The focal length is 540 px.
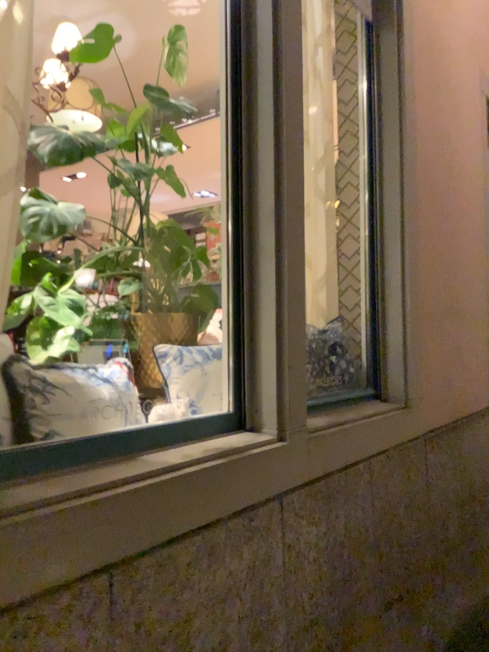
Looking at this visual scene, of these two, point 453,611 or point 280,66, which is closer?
point 280,66

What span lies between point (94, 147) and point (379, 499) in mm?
1625

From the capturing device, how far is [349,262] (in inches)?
108

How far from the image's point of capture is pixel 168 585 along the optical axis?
119cm

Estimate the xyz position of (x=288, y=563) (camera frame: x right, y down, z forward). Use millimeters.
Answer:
(128, 703, 1571)

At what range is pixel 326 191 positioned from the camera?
2846 millimetres

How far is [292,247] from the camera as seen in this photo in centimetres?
166

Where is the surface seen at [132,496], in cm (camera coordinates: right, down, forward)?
(-23, 37, 115)

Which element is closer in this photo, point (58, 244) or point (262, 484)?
point (262, 484)

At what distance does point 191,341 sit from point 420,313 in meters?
1.22

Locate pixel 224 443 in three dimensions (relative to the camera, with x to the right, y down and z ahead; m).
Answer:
(-0.05, 0.34, 1.50)

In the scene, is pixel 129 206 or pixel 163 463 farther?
pixel 129 206

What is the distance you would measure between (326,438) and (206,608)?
71cm

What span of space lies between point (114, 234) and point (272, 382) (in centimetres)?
84

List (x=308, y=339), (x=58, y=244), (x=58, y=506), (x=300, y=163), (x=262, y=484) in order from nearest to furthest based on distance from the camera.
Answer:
(x=58, y=506) → (x=262, y=484) → (x=300, y=163) → (x=58, y=244) → (x=308, y=339)

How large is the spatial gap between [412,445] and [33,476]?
182 cm

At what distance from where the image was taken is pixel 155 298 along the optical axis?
6.72ft

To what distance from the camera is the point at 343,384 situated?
7.86 feet

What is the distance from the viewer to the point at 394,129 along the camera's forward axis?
257 cm

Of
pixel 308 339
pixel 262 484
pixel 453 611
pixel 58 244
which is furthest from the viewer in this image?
pixel 453 611

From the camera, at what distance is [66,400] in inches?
51.2

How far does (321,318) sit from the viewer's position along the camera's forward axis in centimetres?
283

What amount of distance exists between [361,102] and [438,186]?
27.3 inches
